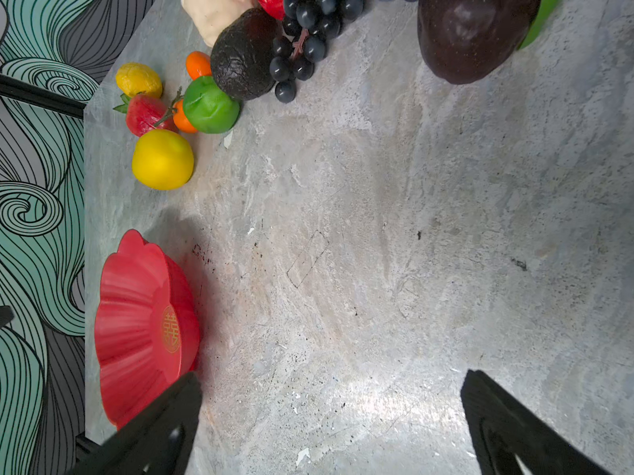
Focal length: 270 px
How far does the brown fruit at pixel column 470, row 37 sit from the spot at column 411, row 443? Roughly is fine. -> 232 mm.
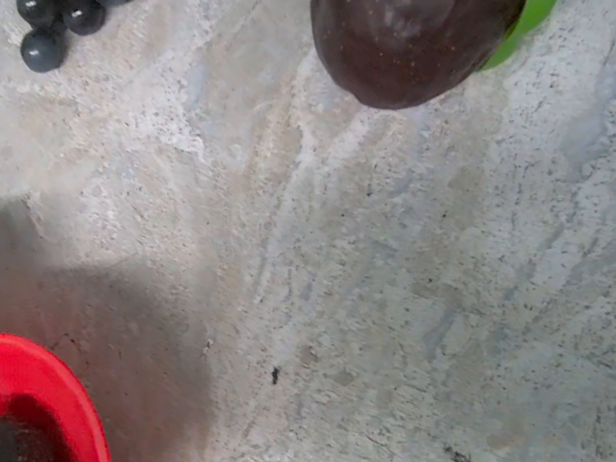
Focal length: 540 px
How far does the spot at column 267, row 259 sit from the spot at column 163, row 366? Roughly is fine. -> 55 mm.
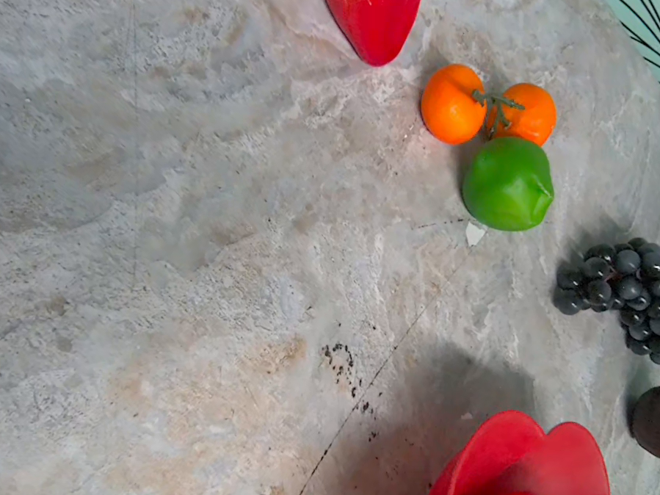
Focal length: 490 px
How far does the fruit bowl at pixel column 515, row 443 sit from the spot at column 312, row 347? Roughly is fine. -> 128 mm.
